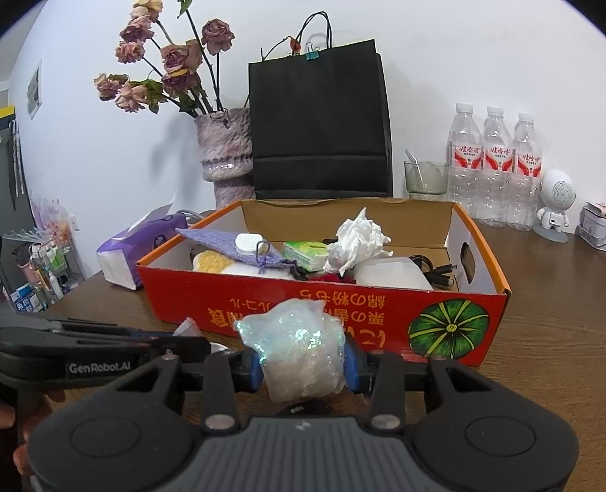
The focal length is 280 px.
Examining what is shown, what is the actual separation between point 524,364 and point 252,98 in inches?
22.56

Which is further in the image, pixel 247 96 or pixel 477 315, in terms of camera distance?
pixel 247 96

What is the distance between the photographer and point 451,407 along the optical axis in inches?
2.22

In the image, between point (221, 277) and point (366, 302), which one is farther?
point (221, 277)

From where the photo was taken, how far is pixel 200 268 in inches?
10.87

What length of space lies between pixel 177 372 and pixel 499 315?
193mm

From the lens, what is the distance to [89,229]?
115.4 cm

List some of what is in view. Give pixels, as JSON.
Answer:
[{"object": "glittery clear plastic bag", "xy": [299, 356]}]

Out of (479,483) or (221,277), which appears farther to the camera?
(221,277)

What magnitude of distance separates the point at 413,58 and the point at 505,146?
9.49 inches

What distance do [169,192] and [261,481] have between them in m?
0.920

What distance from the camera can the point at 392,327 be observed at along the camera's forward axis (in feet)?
0.630

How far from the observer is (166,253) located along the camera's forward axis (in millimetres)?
296

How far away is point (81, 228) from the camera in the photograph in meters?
1.199

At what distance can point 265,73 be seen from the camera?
1.408ft

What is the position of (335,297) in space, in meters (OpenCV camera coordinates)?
(0.022, 0.016, 0.193)

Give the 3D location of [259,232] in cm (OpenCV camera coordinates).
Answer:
(-7.2, -6.8, 45.9)

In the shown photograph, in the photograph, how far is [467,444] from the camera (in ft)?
0.141
